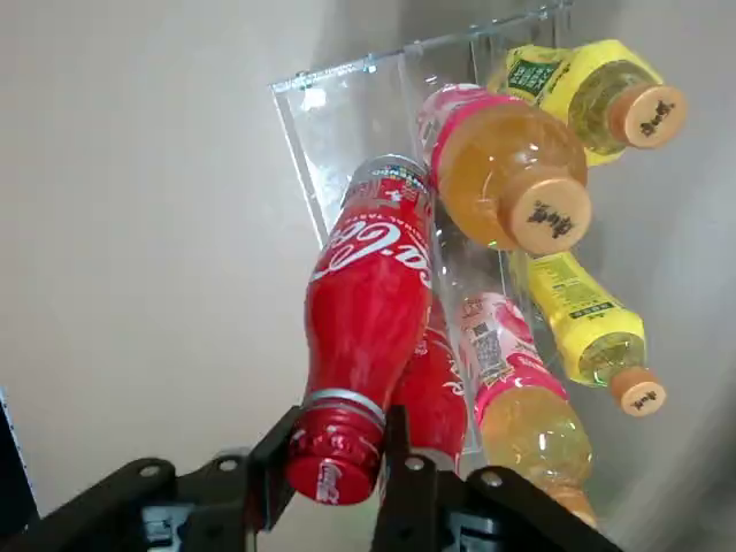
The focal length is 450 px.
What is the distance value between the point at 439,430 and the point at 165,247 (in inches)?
15.53

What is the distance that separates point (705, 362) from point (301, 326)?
1.640 ft

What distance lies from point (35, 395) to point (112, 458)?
5.41 inches

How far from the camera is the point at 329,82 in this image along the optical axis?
9.94 inches

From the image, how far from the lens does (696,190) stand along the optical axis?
0.45 meters

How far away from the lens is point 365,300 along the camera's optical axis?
0.520 feet

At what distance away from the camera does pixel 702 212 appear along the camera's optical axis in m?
0.46

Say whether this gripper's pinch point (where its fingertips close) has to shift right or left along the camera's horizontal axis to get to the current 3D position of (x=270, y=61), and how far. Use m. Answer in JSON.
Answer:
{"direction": "left", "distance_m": 0.082}

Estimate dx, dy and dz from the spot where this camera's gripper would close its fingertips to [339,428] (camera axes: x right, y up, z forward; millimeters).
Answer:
(0, 9, -30)

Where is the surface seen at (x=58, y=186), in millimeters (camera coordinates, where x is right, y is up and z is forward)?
(-324, 99, 459)

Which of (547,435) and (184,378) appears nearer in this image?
(547,435)

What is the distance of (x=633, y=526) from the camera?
2.266 ft

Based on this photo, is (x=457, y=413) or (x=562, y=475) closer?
(x=457, y=413)

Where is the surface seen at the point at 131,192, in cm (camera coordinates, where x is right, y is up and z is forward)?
(-24.8, 9.3, 46.1)

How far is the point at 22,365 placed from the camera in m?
0.56

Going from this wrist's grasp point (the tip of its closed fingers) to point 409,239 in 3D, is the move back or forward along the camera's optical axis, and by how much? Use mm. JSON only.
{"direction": "forward", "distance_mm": 29}

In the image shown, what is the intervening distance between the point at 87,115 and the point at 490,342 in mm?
429

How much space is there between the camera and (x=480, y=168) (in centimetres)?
18.4

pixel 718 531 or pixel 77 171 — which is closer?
pixel 77 171

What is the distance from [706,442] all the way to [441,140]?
648mm

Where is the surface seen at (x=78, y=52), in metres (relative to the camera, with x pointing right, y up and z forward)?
(-0.265, 0.209, 0.402)

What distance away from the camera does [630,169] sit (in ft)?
1.46

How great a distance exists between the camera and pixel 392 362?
0.15 meters

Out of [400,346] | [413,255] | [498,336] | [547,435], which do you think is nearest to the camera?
[400,346]

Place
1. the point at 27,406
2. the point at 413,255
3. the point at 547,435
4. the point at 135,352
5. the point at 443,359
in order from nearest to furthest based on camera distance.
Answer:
the point at 413,255, the point at 443,359, the point at 547,435, the point at 135,352, the point at 27,406

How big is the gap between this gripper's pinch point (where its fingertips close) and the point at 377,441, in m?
0.03

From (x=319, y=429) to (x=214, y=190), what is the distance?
388 millimetres
